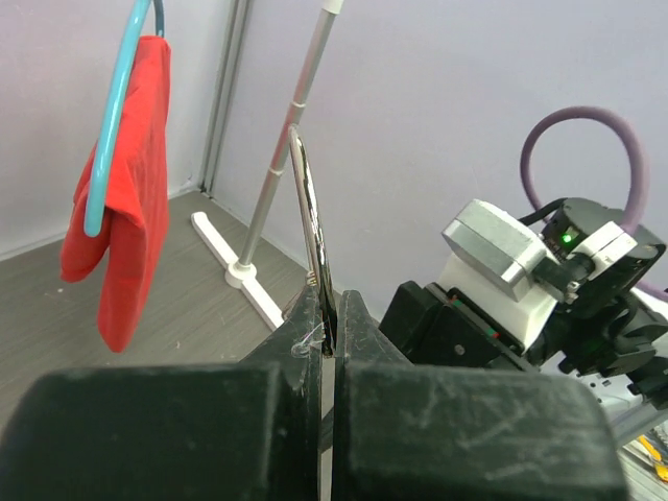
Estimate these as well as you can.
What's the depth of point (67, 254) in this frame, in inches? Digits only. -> 14.9
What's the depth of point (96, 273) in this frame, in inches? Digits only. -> 27.6
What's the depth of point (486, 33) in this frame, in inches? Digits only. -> 23.9
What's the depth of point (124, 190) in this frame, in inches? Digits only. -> 13.2
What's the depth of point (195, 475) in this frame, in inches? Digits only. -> 1.1
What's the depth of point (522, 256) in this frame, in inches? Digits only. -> 6.9
